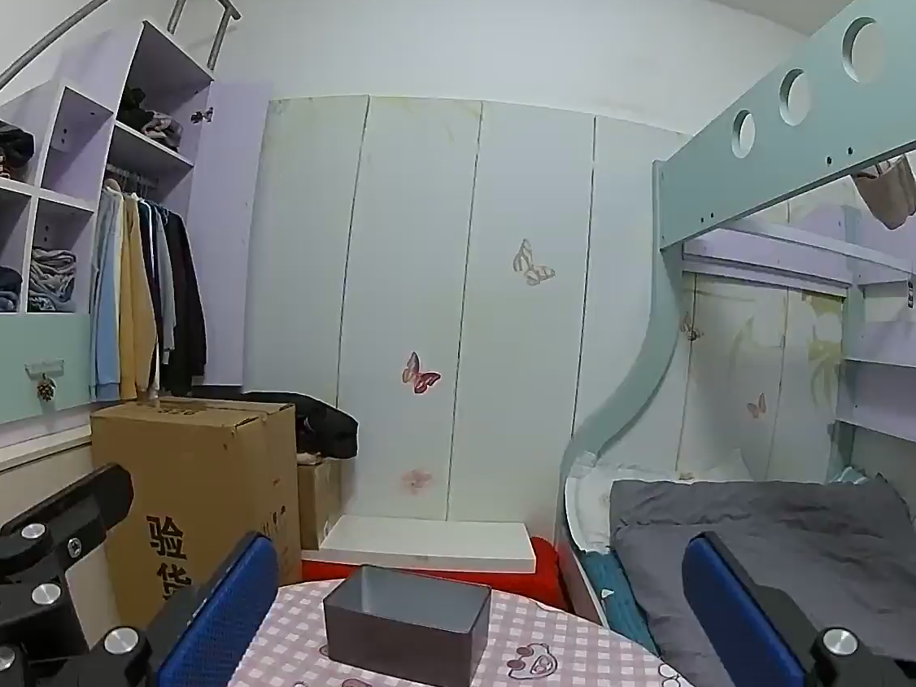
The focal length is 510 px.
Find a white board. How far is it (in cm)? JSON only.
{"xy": [522, 310], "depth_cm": 159.3}
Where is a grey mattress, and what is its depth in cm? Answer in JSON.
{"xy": [844, 549], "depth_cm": 102.7}
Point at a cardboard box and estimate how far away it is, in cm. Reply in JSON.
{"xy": [319, 479], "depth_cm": 135.5}
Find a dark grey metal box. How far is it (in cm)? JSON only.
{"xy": [396, 623], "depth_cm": 40.0}
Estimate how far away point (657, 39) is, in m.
1.514
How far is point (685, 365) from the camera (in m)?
1.610
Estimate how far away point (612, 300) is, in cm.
159.1
